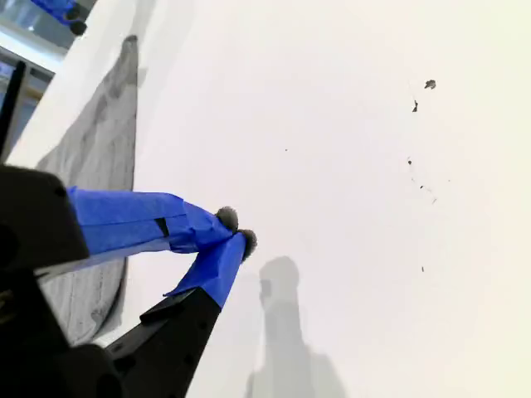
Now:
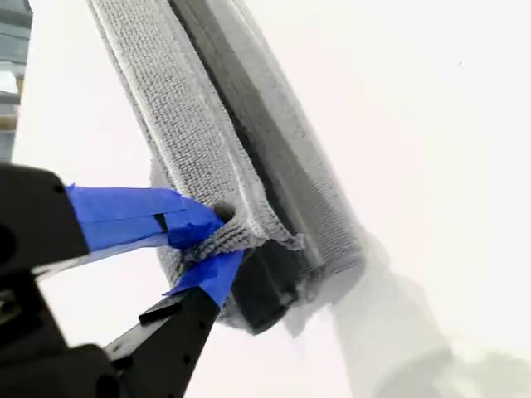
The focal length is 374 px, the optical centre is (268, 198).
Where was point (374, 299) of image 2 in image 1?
hidden
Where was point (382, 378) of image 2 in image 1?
out of view
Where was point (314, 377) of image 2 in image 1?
out of view
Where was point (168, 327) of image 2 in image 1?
on the gripper
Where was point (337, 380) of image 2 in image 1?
out of view
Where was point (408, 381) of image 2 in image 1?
out of view
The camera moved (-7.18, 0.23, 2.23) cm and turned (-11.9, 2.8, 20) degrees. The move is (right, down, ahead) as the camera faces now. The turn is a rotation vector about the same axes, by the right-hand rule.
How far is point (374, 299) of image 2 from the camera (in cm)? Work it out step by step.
Match in image 1: hidden, so can't triangulate
Depth by eye ≈ 15.9 cm
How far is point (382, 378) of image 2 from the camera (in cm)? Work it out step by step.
Match in image 1: out of view, so can't triangulate
Depth by eye ≈ 16.1 cm
